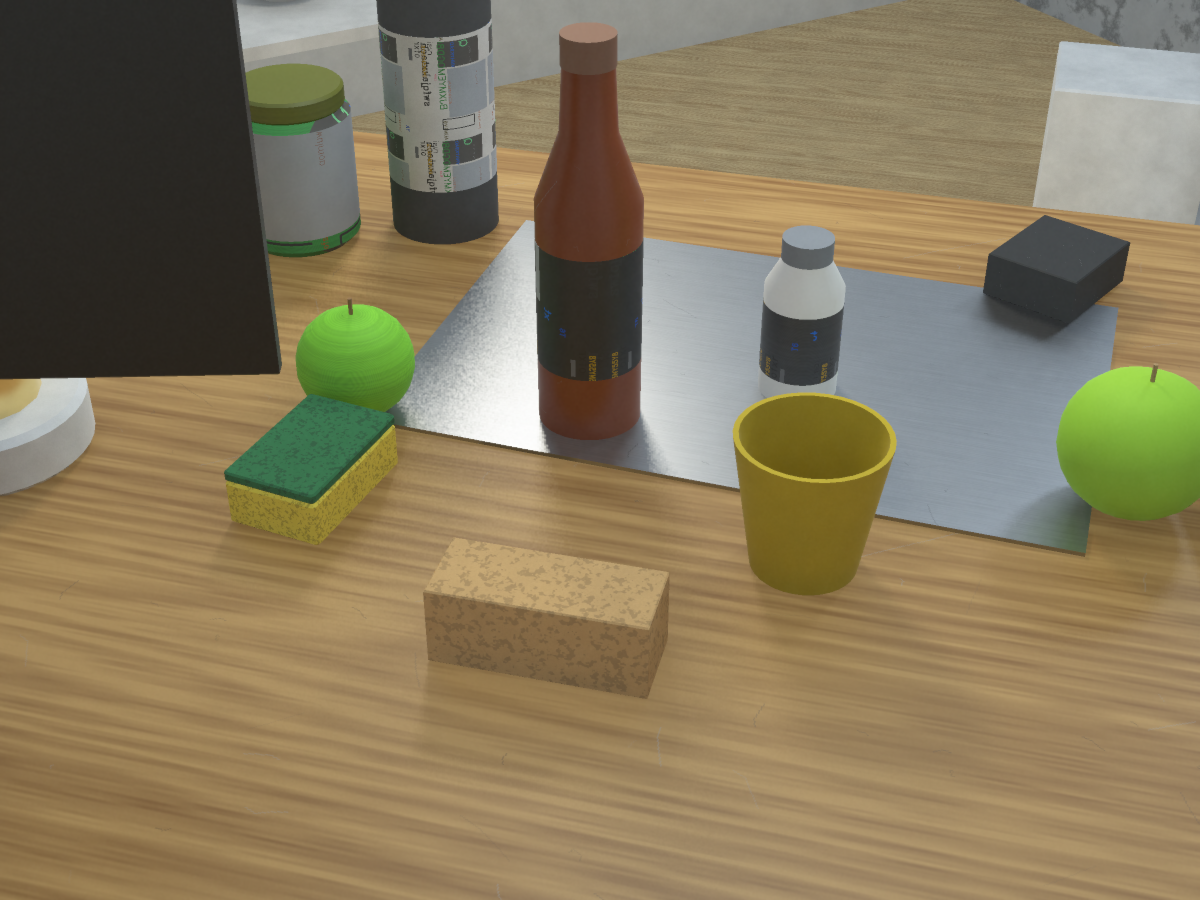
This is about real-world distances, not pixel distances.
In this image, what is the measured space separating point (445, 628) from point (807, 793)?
0.19 meters

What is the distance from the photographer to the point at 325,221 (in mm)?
1123

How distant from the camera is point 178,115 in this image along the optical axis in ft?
2.20

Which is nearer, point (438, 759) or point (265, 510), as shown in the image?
point (438, 759)

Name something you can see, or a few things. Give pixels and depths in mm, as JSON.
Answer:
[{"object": "sponge", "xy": [311, 468], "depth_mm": 866}, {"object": "jar", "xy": [304, 158], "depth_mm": 1092}]

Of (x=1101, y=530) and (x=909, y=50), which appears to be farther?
(x=909, y=50)

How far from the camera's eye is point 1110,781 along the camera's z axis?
0.72 metres

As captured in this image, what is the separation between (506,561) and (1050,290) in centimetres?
45.6

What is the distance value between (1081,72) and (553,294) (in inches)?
75.18

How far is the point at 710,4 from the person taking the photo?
3.73m

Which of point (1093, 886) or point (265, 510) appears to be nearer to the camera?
point (1093, 886)

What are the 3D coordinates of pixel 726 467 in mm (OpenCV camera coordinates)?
(71, 10, 922)

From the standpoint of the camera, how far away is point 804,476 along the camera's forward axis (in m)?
0.86

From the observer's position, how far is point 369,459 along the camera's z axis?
894 millimetres

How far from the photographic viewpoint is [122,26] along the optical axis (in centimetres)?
64.9

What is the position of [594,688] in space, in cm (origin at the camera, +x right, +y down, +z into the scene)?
(-0.3, 11.2, 77.3)

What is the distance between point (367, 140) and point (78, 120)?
0.64m

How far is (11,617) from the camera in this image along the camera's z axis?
0.82m
